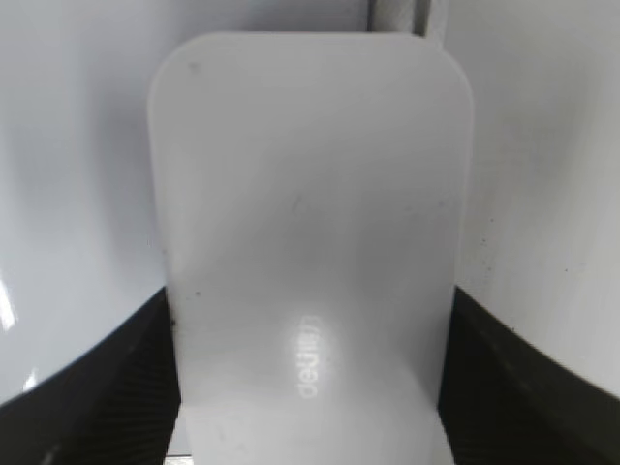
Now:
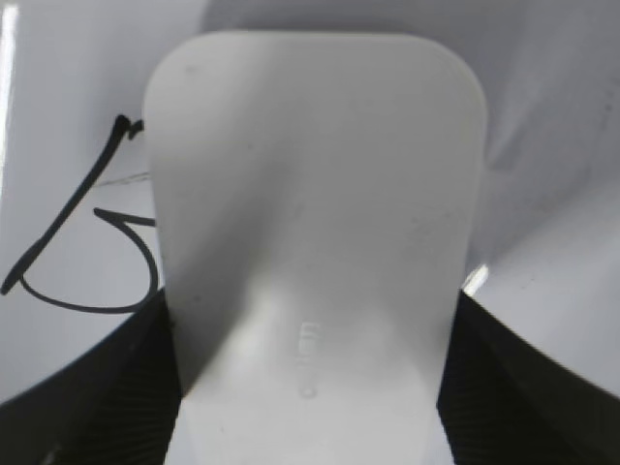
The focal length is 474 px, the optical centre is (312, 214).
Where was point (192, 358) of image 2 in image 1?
moved
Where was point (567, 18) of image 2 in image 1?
out of view
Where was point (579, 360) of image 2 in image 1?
out of view
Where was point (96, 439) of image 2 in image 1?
on the gripper
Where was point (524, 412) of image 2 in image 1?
on the gripper
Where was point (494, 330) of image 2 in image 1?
on the gripper
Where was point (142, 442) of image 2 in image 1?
on the gripper
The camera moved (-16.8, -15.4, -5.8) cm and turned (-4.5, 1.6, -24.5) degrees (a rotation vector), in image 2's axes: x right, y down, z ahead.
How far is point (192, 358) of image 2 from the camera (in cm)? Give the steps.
Match in image 1: it moved, so can't triangulate
Estimated depth ≈ 10.8 cm
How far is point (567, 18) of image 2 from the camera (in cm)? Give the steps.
Match in image 1: out of view, so can't triangulate
Estimated depth ≈ 10.7 cm
